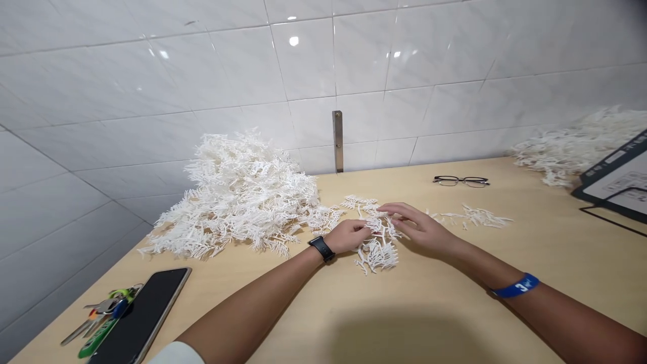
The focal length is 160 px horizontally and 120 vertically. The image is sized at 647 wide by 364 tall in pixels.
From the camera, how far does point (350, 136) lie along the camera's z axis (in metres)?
0.596

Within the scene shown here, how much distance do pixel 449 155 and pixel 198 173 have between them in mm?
913

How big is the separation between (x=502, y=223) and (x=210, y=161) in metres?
0.726

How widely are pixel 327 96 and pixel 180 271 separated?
2.279 feet

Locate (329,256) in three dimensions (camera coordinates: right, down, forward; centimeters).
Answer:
(2.5, 17.6, 29.6)

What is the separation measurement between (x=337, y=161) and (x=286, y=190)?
1.147 feet

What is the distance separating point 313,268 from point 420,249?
0.199 m

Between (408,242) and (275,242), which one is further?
(275,242)

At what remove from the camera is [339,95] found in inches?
19.32

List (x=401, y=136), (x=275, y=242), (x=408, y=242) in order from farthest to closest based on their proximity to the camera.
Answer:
(x=401, y=136) → (x=275, y=242) → (x=408, y=242)

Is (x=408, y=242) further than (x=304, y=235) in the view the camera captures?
No

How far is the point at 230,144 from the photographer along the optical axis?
0.414 m

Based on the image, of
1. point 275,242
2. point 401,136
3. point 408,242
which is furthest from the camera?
point 401,136

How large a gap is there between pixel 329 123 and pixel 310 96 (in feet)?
0.391

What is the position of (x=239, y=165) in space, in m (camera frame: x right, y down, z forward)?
(-0.176, -0.058, 0.367)

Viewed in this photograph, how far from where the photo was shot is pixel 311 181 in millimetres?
441

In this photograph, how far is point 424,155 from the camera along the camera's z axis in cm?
67.5

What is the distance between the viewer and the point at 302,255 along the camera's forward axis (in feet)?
0.962

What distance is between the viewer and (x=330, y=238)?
12.36 inches

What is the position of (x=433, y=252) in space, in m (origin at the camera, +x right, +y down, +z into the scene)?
(0.206, 0.158, 0.280)

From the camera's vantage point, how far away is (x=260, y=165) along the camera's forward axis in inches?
14.47

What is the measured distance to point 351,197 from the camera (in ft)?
1.587
